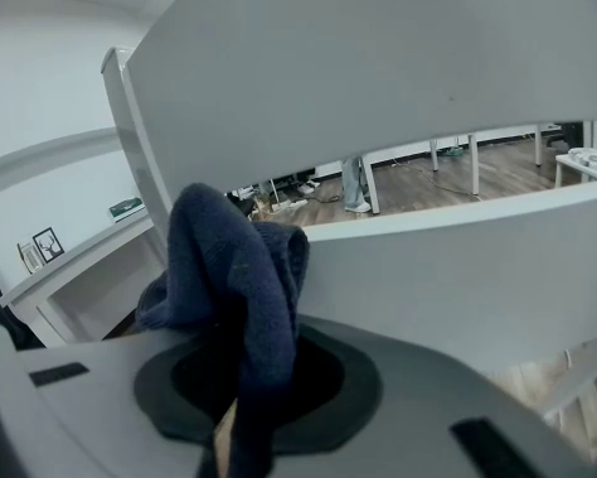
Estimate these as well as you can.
Input: Is the spot at pixel (x=98, y=285) nearer the camera than the spot at pixel (x=345, y=167), or is it the reverse?
Output: spot at pixel (x=98, y=285)
Input: Tell me how far it is between the spot at pixel (x=98, y=285) and the spot at pixel (x=117, y=281). Use cm. Just the number.
Output: 15.4
Input: Say which is more distant from the camera: the spot at pixel (x=117, y=281) or the spot at pixel (x=120, y=209).
Output: spot at pixel (x=117, y=281)
Input: Is the spot at pixel (x=127, y=193) more remote from the camera than the spot at pixel (x=401, y=158)? Answer yes or no.
Output: No
